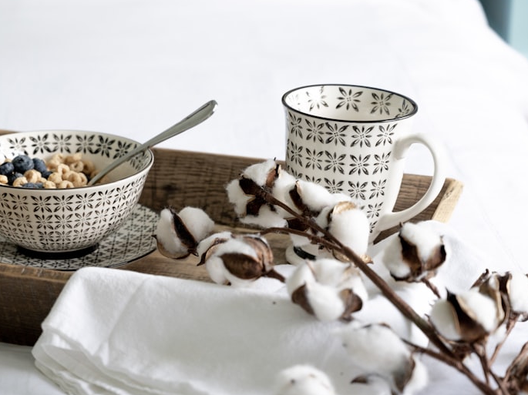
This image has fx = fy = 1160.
Input: Distance of the metal spoon located at (162, 137) relative to point (17, 221) in centimetres? Digits only.
Output: 13.3
Input: Say whether the white ceramic mug is located less than 160 cm from the camera that shot this. Answer yes or no.
Output: yes
Input: the metal spoon vs point (12, 383), which is further away
Output: metal spoon
Input: From where the camera sits, does point (17, 221) lie nearer than point (450, 314)? Answer yes or no.
Output: no
Input: In this image, which is closer: point (407, 326) or the patterned saucer?
Output: point (407, 326)
Input: Estimate, in the real 3D scene, the distance from the patterned saucer located at (99, 256) to the white ceramic mug located at (357, 147). (Unit: centimetres) Digits only.
Output: 21.1
Input: Can you tell how far the ceramic bowl located at (57, 205) is from the camera in centimetres? Digits only.
Output: 84.5
Input: Measure the straight-line distance from point (407, 326) to the ceramic bowl located at (57, 205). (Unit: centimetres) Digits only.
Output: 27.0
